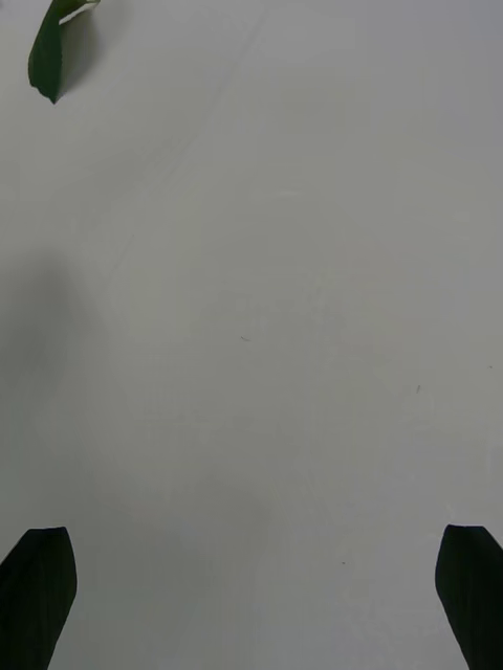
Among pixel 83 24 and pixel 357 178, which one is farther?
pixel 83 24

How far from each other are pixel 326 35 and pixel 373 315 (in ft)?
0.692

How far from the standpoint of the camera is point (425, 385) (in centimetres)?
20.5

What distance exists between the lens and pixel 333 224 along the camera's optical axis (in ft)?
0.803

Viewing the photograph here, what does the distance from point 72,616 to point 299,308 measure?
0.215 meters

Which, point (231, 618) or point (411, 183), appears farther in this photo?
point (411, 183)

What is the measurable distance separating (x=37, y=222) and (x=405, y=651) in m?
0.359

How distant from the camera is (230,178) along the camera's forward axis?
0.910 ft

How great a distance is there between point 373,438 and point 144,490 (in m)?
0.131

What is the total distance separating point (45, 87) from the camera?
364 mm

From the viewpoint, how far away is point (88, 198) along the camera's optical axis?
0.314 meters

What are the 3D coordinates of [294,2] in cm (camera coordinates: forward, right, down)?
(30.4, 3.6, -24.9)

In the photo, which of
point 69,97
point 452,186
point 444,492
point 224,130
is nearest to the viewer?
point 444,492

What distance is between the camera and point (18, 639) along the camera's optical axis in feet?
0.252

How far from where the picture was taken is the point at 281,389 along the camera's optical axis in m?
0.227

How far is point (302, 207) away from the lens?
254 mm

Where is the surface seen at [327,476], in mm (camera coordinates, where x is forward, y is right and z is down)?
(208, 41, 71)

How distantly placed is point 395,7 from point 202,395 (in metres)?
0.287

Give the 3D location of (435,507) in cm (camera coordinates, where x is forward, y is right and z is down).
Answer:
(19.0, 8.8, 7.9)

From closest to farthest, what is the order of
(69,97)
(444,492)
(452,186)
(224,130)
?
(444,492) < (452,186) < (224,130) < (69,97)

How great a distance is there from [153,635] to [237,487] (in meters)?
0.087

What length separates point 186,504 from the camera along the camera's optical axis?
226 mm

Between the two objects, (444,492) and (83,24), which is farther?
(83,24)
